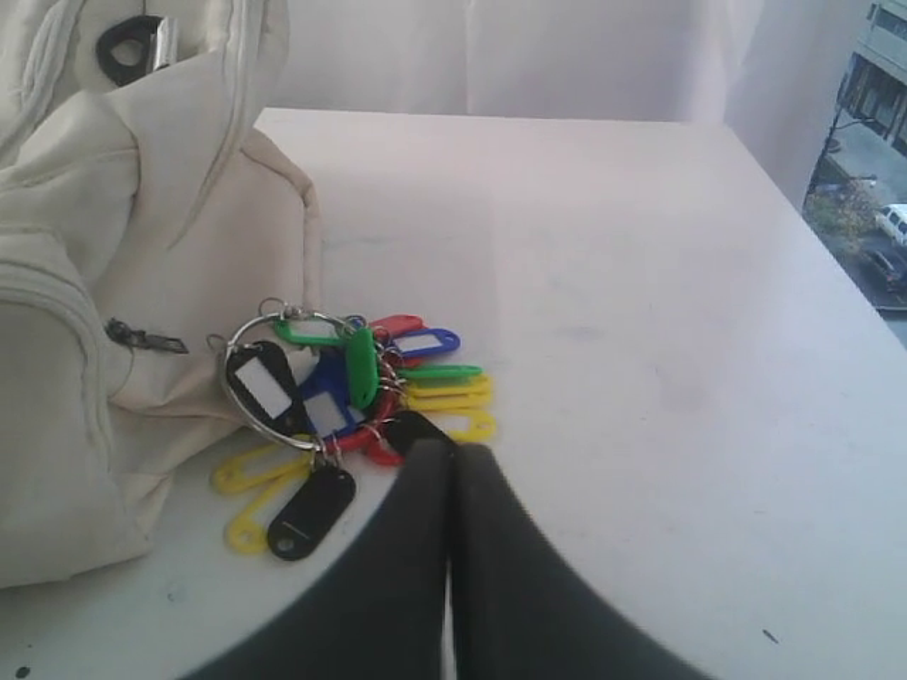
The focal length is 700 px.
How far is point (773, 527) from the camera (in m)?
0.305
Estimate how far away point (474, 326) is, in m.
0.418
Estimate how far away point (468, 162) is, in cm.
60.7
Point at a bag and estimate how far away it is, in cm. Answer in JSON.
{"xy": [156, 216], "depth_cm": 24.4}
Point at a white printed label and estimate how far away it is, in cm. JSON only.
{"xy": [265, 390], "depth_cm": 33.2}
